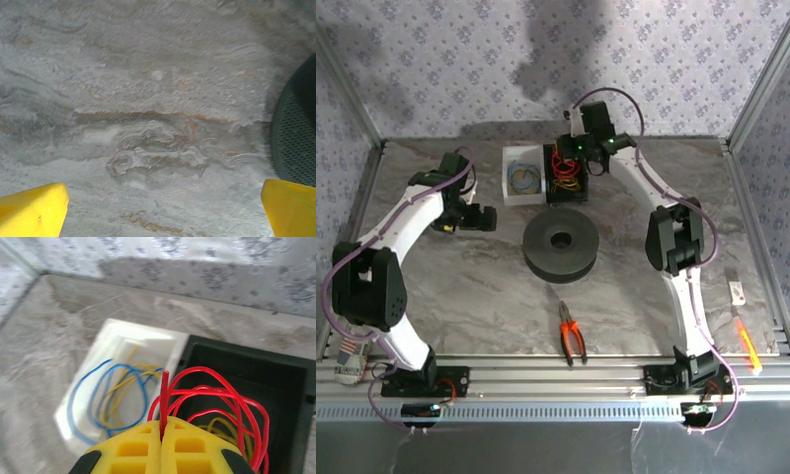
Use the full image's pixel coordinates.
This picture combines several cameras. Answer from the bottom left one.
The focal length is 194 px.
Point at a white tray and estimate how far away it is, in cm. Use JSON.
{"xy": [118, 343], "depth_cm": 28.4}
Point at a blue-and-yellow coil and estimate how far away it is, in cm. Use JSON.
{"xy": [106, 395], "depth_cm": 28.2}
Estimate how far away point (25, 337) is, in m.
0.45
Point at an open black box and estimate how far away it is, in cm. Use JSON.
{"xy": [281, 375], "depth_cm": 18.6}
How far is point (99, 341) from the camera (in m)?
0.26
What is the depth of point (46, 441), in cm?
31.5
